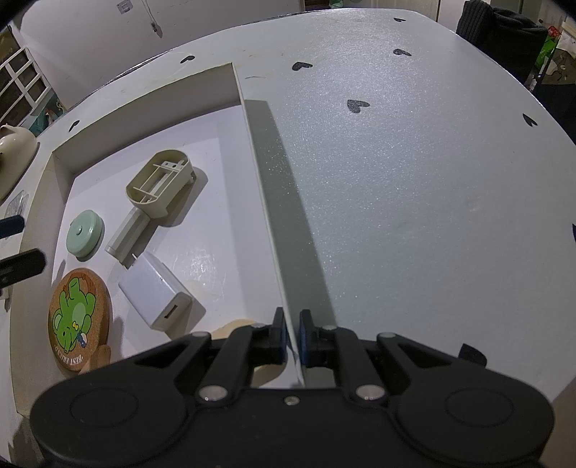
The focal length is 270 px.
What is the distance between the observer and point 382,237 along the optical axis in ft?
0.599

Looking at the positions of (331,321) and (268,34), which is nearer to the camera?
(331,321)

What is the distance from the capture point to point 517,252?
0.535ft

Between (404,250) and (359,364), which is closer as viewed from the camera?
(359,364)

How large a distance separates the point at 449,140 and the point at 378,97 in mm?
91

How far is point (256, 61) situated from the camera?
0.305 metres

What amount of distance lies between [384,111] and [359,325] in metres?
0.208

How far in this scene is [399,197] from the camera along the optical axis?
0.636 feet

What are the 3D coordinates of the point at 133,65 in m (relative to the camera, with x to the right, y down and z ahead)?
(-0.665, -0.763, 0.757)

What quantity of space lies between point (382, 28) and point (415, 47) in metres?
0.086

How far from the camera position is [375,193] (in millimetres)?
197

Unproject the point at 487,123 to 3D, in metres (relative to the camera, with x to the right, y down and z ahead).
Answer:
(0.221, -0.145, 0.221)

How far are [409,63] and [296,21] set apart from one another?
24.9cm

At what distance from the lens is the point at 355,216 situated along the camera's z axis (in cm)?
19.2

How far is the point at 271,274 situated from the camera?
0.179 meters

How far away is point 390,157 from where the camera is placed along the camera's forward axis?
0.210m

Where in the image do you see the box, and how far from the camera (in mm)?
(240,204), 205 mm

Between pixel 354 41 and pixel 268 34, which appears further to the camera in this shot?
pixel 268 34
